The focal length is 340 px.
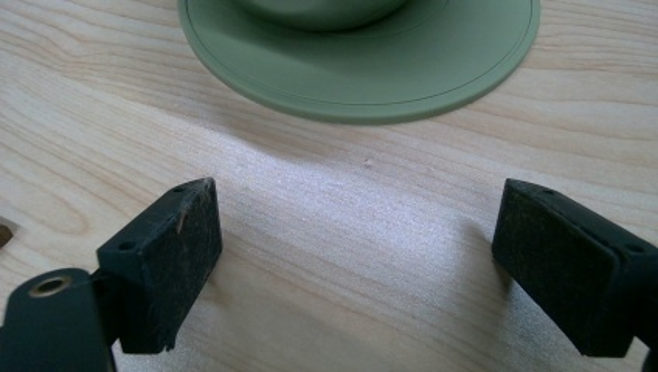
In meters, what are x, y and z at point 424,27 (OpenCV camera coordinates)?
(0.040, -0.066, 0.139)

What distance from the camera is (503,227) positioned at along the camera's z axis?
87 millimetres

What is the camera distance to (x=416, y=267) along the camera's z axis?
9.9 centimetres

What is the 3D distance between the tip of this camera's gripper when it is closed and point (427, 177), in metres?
0.03

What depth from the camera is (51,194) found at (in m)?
0.11

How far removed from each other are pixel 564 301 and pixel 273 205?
0.08 metres

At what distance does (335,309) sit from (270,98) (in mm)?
77

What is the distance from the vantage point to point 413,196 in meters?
0.11

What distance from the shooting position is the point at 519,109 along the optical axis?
126 mm

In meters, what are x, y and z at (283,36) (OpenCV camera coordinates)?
(-0.018, -0.061, 0.136)

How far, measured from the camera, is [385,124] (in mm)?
122

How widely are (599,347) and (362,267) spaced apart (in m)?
0.06

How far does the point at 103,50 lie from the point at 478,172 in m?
0.16

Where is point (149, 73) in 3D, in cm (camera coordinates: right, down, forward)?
(-7.1, -4.5, 13.4)

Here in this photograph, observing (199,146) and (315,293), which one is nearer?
(315,293)

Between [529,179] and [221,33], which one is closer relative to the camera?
[529,179]

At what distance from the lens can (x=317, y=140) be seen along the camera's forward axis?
119 mm

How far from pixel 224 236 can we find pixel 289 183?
0.087 feet

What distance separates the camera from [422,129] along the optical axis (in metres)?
0.12

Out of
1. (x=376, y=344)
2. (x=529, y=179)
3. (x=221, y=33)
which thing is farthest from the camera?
(x=221, y=33)

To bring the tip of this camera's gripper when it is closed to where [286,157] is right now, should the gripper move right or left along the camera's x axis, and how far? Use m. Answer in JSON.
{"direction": "left", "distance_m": 0.023}

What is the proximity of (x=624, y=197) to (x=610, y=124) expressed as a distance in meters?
0.03

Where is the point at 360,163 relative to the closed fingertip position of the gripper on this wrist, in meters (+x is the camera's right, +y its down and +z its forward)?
(0.002, -0.016, 0.003)

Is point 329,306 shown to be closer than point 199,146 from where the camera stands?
Yes

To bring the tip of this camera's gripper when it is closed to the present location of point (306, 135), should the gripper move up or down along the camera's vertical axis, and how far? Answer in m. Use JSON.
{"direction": "up", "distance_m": 0.027}

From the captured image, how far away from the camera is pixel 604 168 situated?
0.12 meters

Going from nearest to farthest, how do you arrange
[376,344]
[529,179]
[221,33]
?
[376,344] < [529,179] < [221,33]
